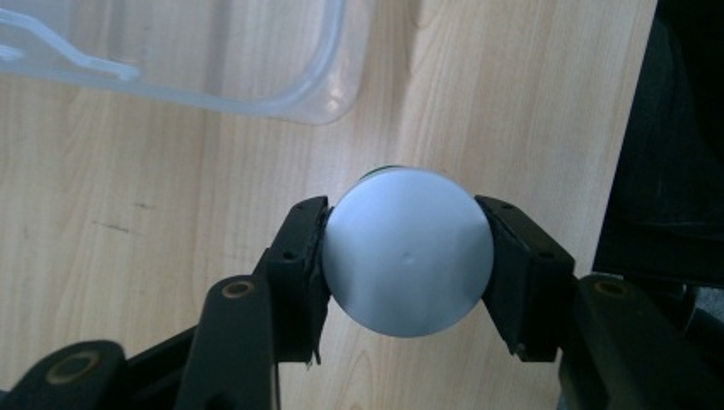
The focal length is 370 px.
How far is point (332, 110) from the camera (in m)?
0.232
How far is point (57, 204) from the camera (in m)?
0.266
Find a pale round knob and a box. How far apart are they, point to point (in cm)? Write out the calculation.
Pale round knob: pixel (408, 238), depth ≈ 8.5 cm
Box: pixel (255, 57), depth ≈ 23.4 cm
Gap in the image plane ≈ 12.8 cm
Depth gap = 23.4 − 8.5 = 14.9 cm
Total distance = √(gap in the image plane² + depth gap²) = √(12.8² + 14.9²) = 19.6 cm
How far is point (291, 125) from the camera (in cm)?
23.7
